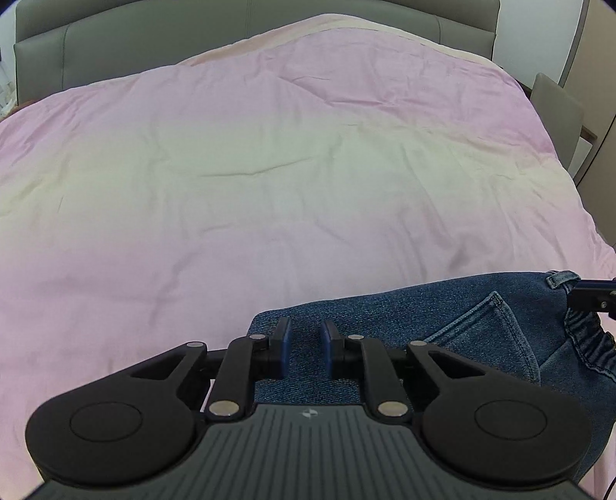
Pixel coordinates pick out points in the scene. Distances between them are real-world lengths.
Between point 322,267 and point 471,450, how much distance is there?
0.694 feet

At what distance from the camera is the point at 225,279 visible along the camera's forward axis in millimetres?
231

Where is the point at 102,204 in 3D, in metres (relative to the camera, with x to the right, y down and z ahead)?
(-0.237, -0.058, 0.261)

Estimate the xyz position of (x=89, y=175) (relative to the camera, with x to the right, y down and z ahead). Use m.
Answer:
(-0.291, -0.105, 0.284)

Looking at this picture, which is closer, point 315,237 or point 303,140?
point 315,237

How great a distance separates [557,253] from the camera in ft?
1.035

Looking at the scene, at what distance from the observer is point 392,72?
513 mm

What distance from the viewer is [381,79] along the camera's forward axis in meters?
0.500

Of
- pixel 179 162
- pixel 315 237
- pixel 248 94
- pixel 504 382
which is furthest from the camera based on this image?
pixel 248 94

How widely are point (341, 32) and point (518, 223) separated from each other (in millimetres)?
589

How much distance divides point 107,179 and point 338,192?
28.7cm

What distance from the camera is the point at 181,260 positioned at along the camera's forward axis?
0.237 metres

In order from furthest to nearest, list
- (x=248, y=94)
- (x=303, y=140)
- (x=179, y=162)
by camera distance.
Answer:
(x=248, y=94), (x=303, y=140), (x=179, y=162)

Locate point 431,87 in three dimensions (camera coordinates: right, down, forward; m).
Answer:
(0.268, -0.373, 0.515)

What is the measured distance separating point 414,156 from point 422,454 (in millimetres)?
411

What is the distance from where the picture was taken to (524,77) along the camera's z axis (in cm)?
92.1

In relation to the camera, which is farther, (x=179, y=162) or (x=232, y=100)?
(x=232, y=100)

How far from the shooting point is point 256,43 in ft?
1.878

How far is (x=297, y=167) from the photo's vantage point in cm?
33.1

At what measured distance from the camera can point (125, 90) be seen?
411 millimetres

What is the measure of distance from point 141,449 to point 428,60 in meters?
0.818

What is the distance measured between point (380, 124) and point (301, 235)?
0.288 m
